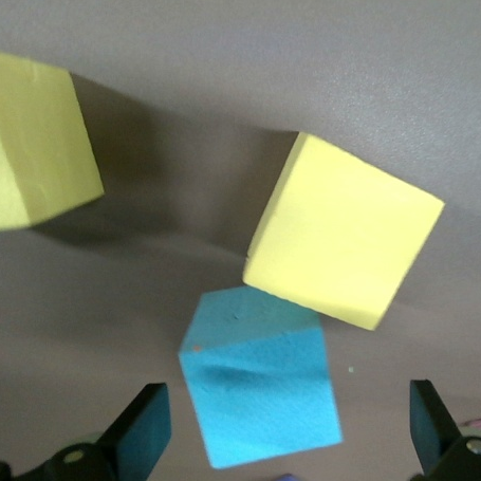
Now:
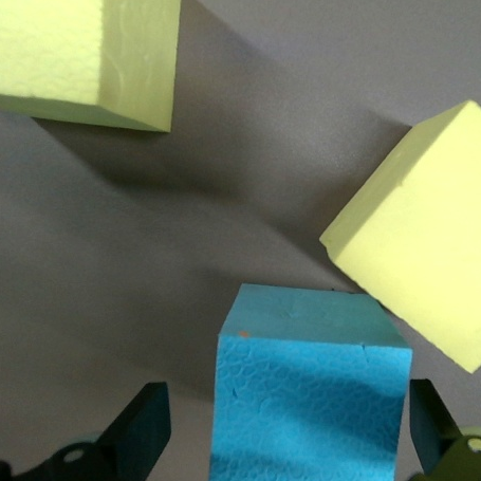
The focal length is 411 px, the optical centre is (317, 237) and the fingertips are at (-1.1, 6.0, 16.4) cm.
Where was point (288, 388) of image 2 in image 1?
[243, 376]
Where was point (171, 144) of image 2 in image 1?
[110, 200]
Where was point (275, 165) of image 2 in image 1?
[197, 191]
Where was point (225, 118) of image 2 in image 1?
[145, 166]
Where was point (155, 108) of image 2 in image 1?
[83, 185]
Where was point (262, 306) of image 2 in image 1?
[215, 313]
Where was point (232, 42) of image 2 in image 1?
[130, 104]
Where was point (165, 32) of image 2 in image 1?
[68, 121]
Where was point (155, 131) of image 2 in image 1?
[91, 201]
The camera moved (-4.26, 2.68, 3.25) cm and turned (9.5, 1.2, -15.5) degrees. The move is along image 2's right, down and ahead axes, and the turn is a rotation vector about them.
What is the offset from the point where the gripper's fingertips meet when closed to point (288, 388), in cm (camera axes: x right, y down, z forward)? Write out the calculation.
Match in image 1: (243, 376)
Lens distortion: small
Without the rotation = (243, 376) rotated by (-9.5, -1.2, 15.5) degrees = (182, 428)
Disparity in x = 182 - 288 = -106 px
Pixels from centre = 182 - 317 = -135 px
Depth = (focal length · move right - pixels from centre · move ahead) / disparity = (411 · (-4.26) - (-135) · 3.25) / (-106) = (-1750.86 - (-438.75)) / (-106) = -1312.11 / (-106) = 12.4 cm
Right of the camera = (x - centre x) · depth / focal length = (288 - 317) · 12.4 / 411 = -0.9 cm
Down from the camera = (y - centre y) · depth / focal length = (388 - 237) · 12.4 / 411 = 4.6 cm
Offset = (right, down, depth) - fingertips = (-0.9, 4.6, 12.4) - (-1.1, 6.0, 16.4) = (0.2, -1.4, -4.0) cm
Between the fingers? no
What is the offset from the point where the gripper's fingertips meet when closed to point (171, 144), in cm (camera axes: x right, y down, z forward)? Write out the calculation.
Match in image 1: (110, 200)
Lens distortion: small
Without the rotation = (110, 200) rotated by (-9.5, -1.2, 15.5) degrees = (110, 212)
Disparity in y = 212 - 144 = 68 px
Pixels from centre = 212 - 237 = -25 px
Depth = (focal length · move down - pixels from centre · move ahead) / disparity = (411 · 2.68 - (-25) · 3.25) / 68 = (1101.48 - (-81.25)) / 68 = 1182.73 / 68 = 17.4 cm
Right of the camera = (x - centre x) · depth / focal length = (171 - 317) · 17.4 / 411 = -6.2 cm
Down from the camera = (y - centre y) · depth / focal length = (144 - 237) · 17.4 / 411 = -3.9 cm
Offset = (right, down, depth) - fingertips = (-6.2, -3.9, 17.4) - (-1.1, 6.0, 16.4) = (-5.1, -9.9, 1.0) cm
Between the fingers? no
